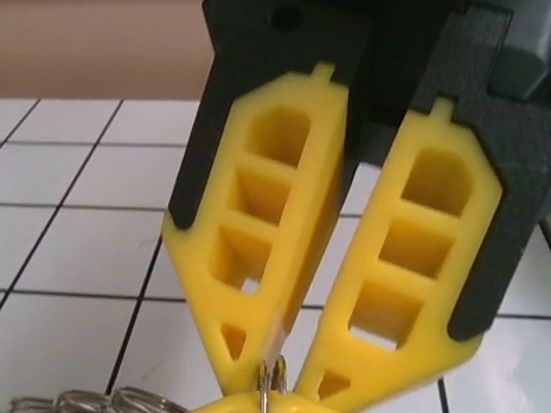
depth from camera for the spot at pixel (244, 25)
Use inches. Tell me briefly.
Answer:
The spot at pixel (244, 25) has a depth from the camera of 4.9 in.
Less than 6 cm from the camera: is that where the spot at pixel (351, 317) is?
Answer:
nope
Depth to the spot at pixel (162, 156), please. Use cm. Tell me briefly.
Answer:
Along the camera's viewing axis, the spot at pixel (162, 156) is 53.1 cm out.
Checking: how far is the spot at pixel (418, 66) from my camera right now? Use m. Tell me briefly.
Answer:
The estimated depth of the spot at pixel (418, 66) from the camera is 0.113 m.
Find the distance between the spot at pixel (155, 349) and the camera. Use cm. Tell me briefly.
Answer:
Along the camera's viewing axis, the spot at pixel (155, 349) is 35.3 cm out.
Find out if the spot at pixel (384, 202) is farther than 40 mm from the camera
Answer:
yep
